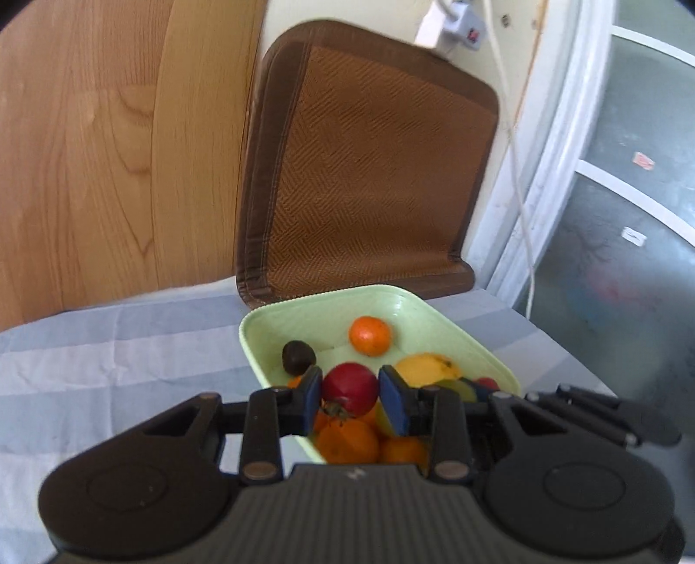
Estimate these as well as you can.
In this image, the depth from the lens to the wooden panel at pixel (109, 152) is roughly 205 millimetres.
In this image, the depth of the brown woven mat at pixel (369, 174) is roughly 359 millimetres.
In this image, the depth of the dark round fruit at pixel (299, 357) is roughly 247 millimetres.
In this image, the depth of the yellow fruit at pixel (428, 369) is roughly 214 millimetres.
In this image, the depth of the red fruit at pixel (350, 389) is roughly 138 millimetres.
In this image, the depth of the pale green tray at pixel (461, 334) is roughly 272 millimetres.
